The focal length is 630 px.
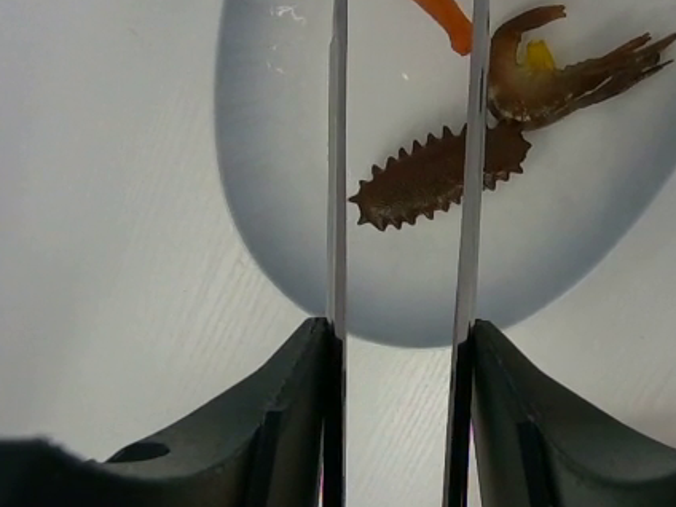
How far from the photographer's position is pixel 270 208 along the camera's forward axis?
278 millimetres

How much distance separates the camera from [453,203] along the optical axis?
0.256 meters

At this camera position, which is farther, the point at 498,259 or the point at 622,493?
the point at 498,259

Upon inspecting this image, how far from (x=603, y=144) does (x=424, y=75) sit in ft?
0.261

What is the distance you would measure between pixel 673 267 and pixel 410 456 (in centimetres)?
15.3

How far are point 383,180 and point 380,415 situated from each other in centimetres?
12.1

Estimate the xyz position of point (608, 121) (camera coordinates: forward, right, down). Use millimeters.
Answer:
(240, 108, -53)

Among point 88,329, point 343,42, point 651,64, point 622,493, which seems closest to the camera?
point 622,493

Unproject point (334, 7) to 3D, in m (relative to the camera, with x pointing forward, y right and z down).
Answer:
(0.267, -0.001, -0.105)

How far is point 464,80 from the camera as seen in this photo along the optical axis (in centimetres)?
25.7

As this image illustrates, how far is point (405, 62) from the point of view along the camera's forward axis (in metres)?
0.264

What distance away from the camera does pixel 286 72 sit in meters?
0.274

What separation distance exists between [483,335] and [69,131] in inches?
10.58

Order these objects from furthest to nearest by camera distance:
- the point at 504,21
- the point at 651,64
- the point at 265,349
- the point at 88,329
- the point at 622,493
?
the point at 88,329 > the point at 265,349 > the point at 504,21 > the point at 651,64 > the point at 622,493

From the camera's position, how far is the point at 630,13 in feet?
0.762

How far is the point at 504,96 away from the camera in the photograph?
0.816ft

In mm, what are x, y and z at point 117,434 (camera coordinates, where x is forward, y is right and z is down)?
(356, -120, 99)

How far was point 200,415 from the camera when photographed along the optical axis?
93 millimetres

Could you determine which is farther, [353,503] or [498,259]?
[353,503]

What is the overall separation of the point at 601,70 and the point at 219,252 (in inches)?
7.62

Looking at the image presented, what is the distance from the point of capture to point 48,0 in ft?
1.034

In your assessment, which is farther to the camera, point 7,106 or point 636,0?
point 7,106

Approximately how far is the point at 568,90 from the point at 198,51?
6.64 inches
